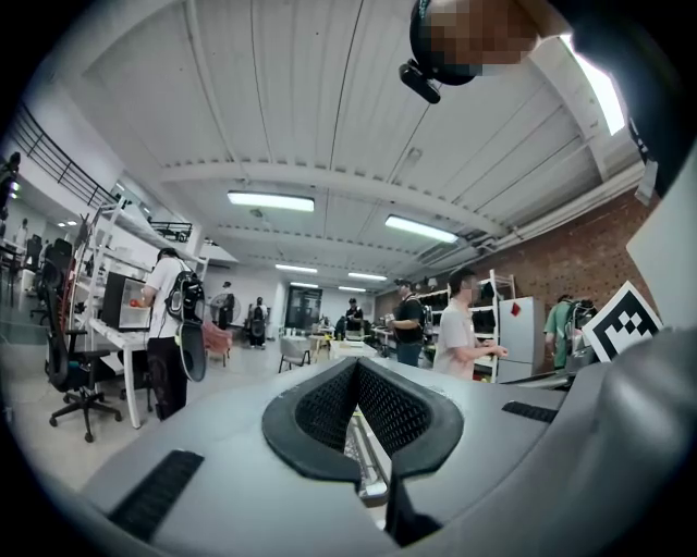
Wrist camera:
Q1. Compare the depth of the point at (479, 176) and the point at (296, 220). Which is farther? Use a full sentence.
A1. Of the pair the point at (479, 176) and the point at (296, 220), the one farther out is the point at (296, 220).

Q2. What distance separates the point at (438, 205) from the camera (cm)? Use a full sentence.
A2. Along the camera's viewing axis, the point at (438, 205) is 190 centimeters out.

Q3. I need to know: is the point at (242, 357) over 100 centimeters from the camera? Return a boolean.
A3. true

